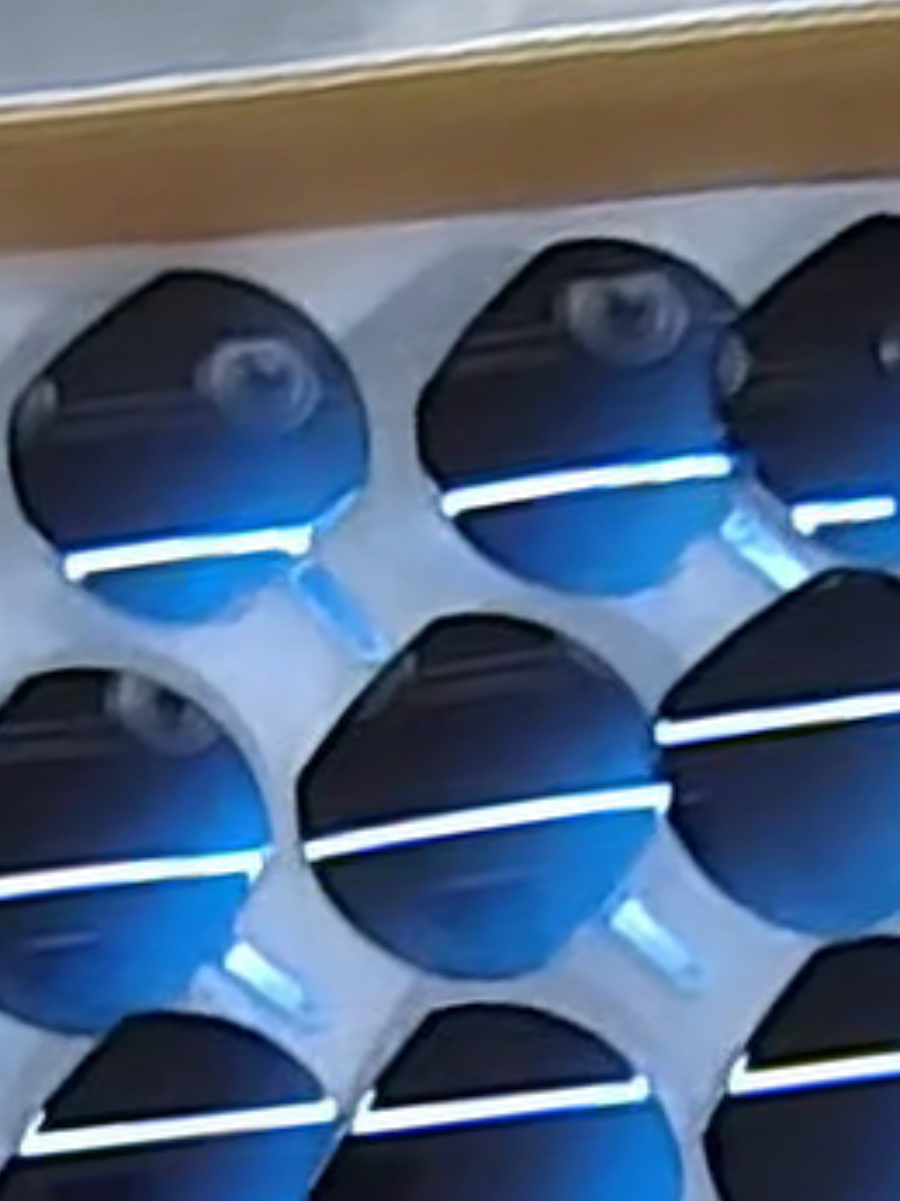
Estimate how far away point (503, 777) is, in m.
0.44
